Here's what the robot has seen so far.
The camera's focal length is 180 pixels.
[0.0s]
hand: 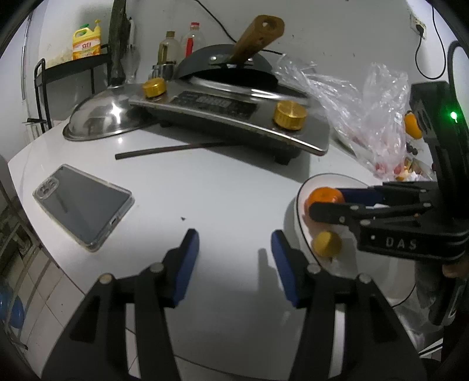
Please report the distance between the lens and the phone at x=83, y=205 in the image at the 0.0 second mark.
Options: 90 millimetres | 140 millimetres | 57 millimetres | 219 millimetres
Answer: 140 millimetres
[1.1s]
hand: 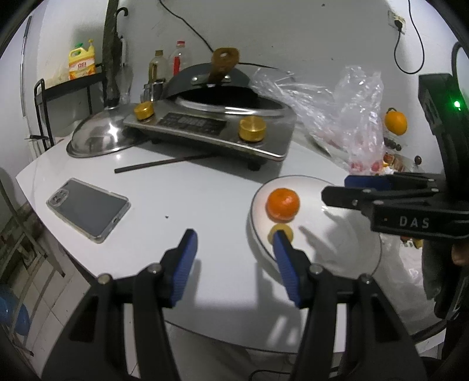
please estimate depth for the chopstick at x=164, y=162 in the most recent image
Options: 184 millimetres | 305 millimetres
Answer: 305 millimetres
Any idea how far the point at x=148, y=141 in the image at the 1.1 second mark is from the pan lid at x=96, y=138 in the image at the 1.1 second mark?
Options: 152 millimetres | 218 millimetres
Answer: 152 millimetres
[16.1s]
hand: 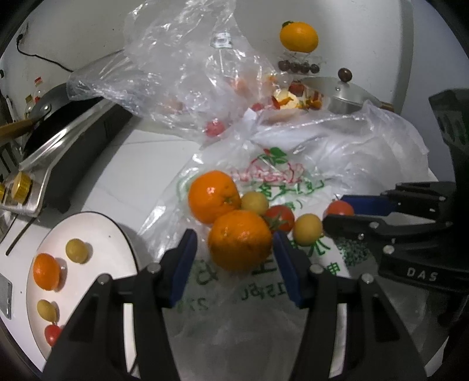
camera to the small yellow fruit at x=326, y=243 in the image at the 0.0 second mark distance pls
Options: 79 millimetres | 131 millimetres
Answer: 131 millimetres
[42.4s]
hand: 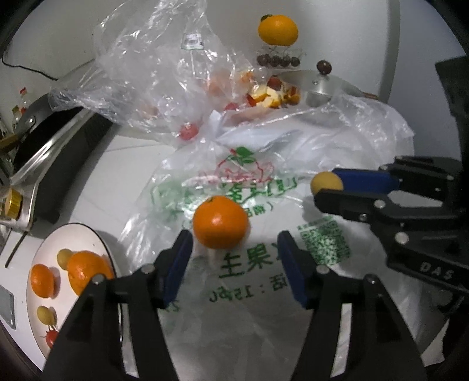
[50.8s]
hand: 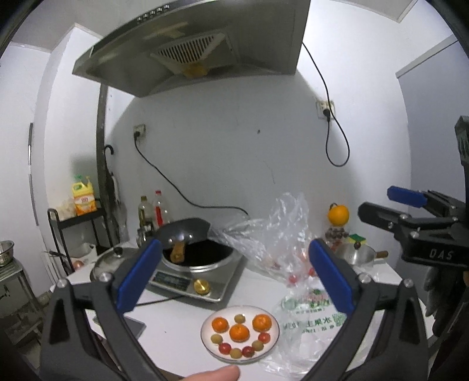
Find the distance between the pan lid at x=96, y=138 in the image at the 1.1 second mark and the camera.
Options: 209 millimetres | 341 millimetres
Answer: 341 millimetres
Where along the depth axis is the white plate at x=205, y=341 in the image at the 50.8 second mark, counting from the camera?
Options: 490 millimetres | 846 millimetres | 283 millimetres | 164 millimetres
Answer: 283 millimetres
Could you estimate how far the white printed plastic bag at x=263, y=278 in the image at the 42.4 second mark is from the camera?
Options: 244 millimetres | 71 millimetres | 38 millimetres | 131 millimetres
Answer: 131 millimetres
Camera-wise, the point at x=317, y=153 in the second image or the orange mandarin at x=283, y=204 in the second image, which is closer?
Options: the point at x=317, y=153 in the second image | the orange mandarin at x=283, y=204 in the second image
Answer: the orange mandarin at x=283, y=204 in the second image
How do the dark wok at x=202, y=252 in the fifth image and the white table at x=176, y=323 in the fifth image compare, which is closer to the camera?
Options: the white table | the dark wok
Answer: the white table
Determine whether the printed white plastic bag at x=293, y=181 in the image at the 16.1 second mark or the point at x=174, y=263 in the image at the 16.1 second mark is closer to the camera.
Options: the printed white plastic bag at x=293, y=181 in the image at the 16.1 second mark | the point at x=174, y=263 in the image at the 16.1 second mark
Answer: the point at x=174, y=263 in the image at the 16.1 second mark
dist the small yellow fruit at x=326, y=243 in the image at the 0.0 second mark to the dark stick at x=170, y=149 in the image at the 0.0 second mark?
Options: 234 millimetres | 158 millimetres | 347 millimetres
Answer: 234 millimetres
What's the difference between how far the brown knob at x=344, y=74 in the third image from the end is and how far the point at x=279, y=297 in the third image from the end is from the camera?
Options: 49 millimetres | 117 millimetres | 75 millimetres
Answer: 117 millimetres
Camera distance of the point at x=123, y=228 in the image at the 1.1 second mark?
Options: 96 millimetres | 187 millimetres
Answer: 187 millimetres
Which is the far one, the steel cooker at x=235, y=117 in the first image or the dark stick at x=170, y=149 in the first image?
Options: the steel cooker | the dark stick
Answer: the dark stick
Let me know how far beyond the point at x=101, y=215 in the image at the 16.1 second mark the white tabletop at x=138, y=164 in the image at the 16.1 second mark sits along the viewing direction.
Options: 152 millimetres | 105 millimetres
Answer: 105 millimetres
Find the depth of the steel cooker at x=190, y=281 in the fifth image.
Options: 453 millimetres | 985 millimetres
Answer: 453 millimetres
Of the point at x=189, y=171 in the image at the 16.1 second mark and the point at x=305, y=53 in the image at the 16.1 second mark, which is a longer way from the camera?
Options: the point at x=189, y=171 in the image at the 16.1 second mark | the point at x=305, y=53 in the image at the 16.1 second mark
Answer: the point at x=305, y=53 in the image at the 16.1 second mark
